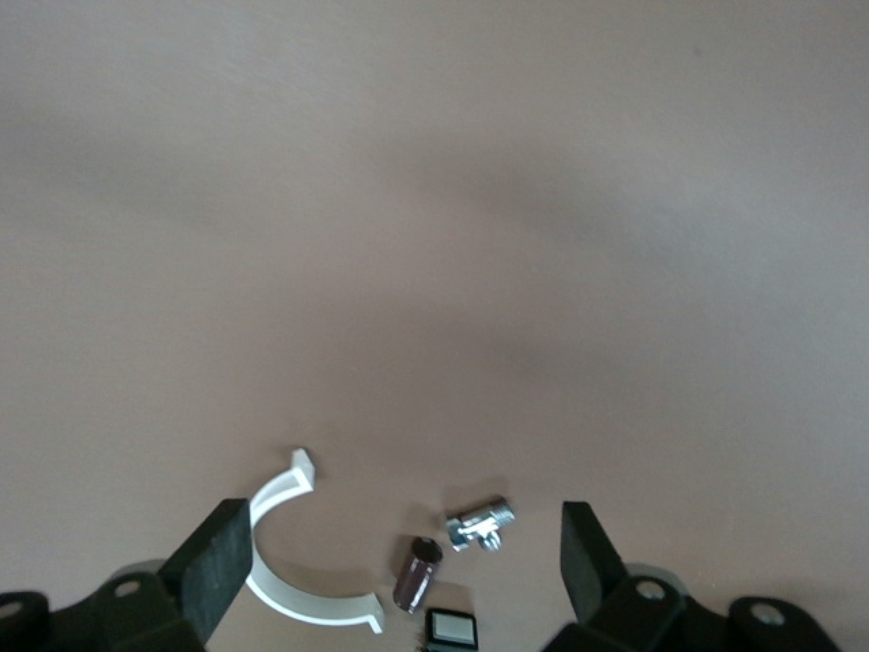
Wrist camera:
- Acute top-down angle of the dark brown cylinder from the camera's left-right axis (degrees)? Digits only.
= 67
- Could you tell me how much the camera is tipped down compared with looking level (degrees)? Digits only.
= 68
